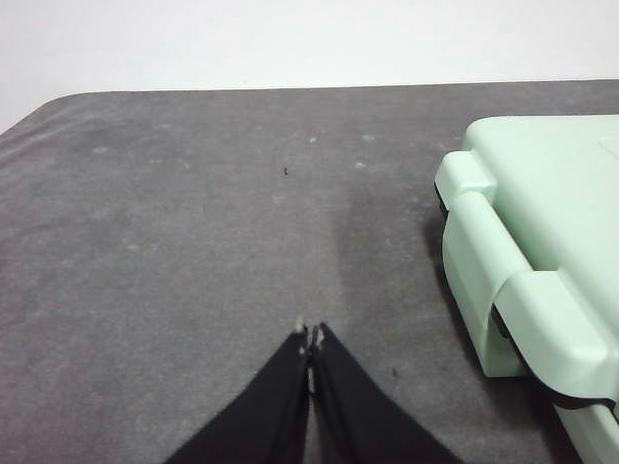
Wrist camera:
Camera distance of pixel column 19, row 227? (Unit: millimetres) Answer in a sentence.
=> Pixel column 19, row 227 sits 383mm from the camera.
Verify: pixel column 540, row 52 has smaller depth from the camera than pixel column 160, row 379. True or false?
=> false
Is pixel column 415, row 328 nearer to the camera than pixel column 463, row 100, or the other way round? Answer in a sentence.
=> Between pixel column 463, row 100 and pixel column 415, row 328, the lens is nearest to pixel column 415, row 328.
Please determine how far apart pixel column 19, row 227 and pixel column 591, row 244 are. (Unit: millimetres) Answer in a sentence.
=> distance from pixel column 19, row 227 to pixel column 591, row 244 is roughly 404mm
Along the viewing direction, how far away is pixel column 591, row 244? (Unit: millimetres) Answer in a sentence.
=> Measured from the camera, pixel column 591, row 244 is 202mm away.
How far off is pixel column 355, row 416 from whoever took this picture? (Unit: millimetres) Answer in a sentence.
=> Along the camera's viewing axis, pixel column 355, row 416 is 77mm out.
